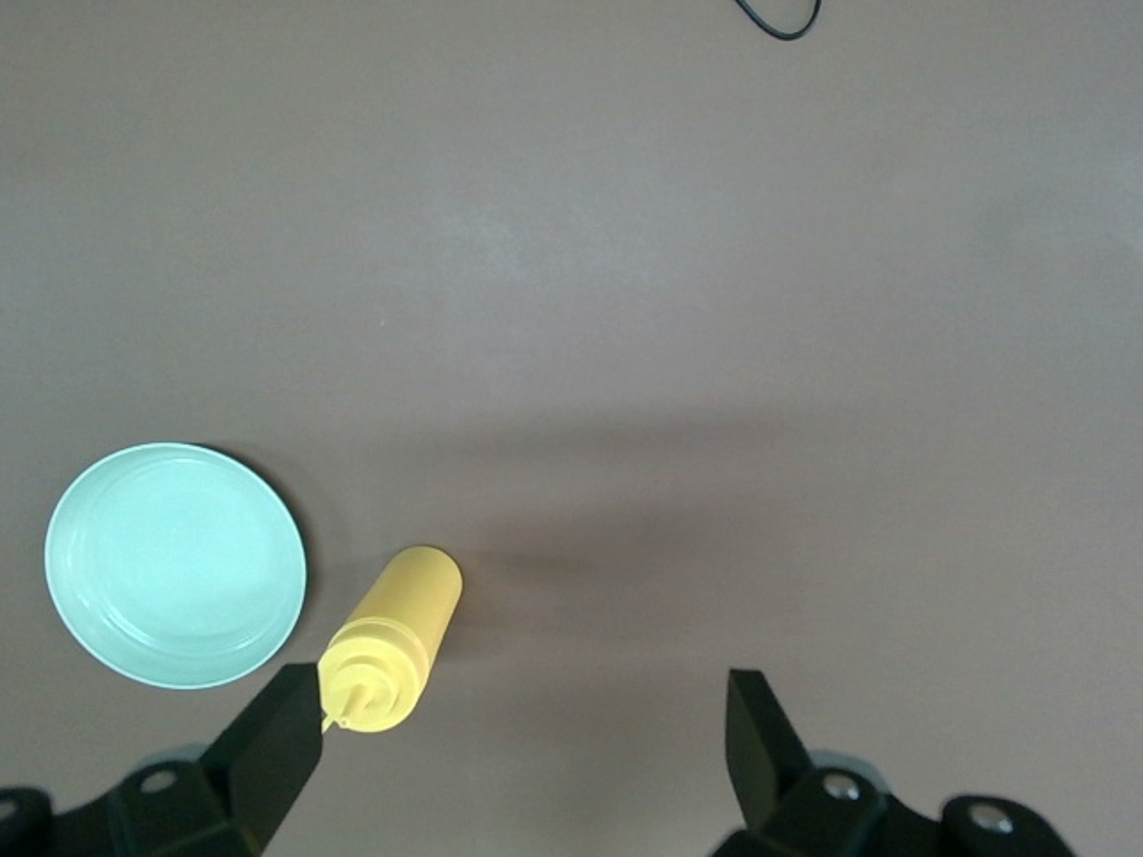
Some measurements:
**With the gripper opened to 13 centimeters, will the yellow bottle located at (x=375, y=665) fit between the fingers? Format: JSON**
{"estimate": true}

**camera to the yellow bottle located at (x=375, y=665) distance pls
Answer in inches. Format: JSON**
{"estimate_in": 15.4}

